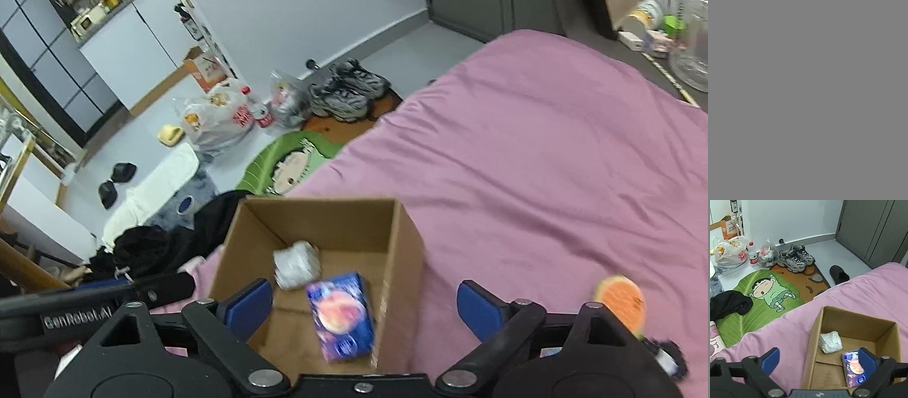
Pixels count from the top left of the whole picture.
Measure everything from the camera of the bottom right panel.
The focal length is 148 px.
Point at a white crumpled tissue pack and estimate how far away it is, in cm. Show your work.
Position in the image: (830, 342)
Edge pixels: (827, 332), (831, 352)
Size in the image = √((831 − 827)² + (352 − 332)²) = 20 px
Real size ≈ 4.3 cm
Depth = focal length × real size ÷ size in the image = 148 × 4.3 ÷ 20 = 31.8 cm
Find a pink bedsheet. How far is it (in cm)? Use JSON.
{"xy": [900, 293], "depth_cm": 44.6}
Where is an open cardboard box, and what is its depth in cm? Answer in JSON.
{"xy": [888, 339], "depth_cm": 27.8}
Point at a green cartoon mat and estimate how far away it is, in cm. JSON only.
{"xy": [757, 301], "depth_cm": 90.2}
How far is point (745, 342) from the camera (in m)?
0.296
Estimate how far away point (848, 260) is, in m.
1.318
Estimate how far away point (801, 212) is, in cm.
103.4
